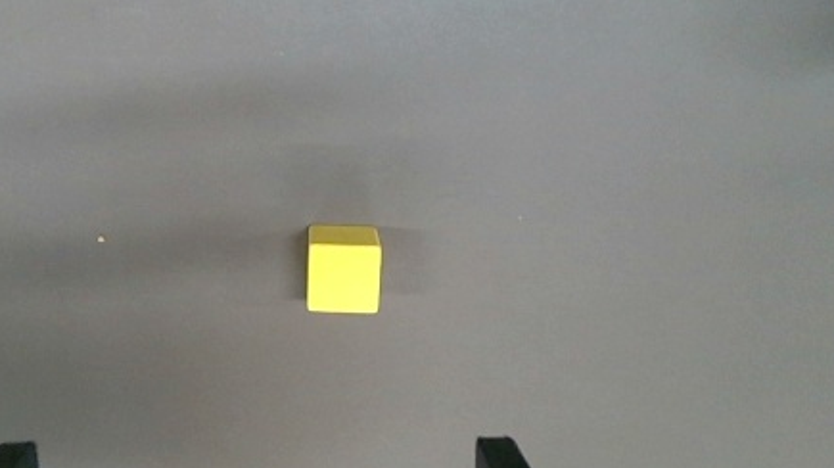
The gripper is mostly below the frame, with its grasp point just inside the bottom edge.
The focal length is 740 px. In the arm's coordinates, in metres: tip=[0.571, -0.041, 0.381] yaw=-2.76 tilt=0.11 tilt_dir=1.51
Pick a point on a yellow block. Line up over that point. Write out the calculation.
Yellow block: at (344, 252)
Spot straight below the gripper: (311, 153)
Gap right in the image ≈ 0.022 m
Gap up in the image ≈ -0.063 m
Image right, in the arm's axes = (cos(yaw), sin(yaw)) = (cos(-2.76), sin(-2.76)) = (-0.928, -0.372)
Image up, in the arm's axes = (-sin(yaw), cos(yaw)) = (0.372, -0.928)
Move = gap right · image right + gap up · image up = 0.022 · (-0.928, -0.372) + (-0.063) · (0.372, -0.928) = (-0.044, 0.050) m
Goal = tip + move = (0.571, -0.041) + (-0.044, 0.050) = (0.527, 0.009) m
Distance to move = √((-0.044)² + 0.050²) = 0.067 m
Lined up to begin with (within 0.02 m)? 0.067 ≥ 0.02, so no
